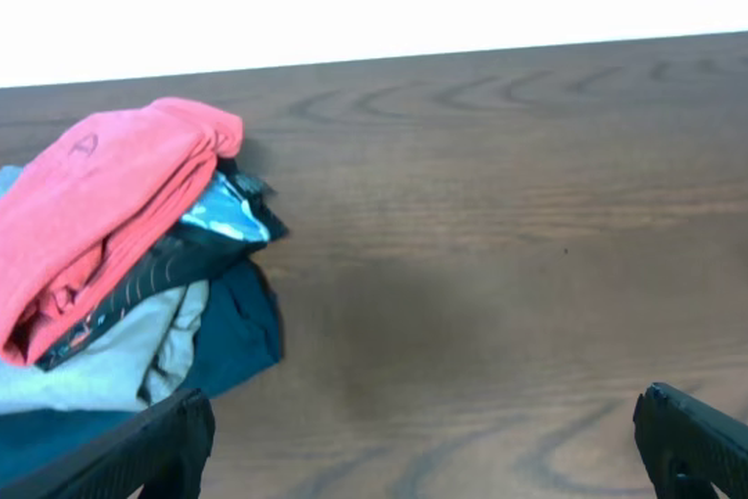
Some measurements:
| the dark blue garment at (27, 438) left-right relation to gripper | Left |
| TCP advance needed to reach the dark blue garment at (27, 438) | 16.8 cm |
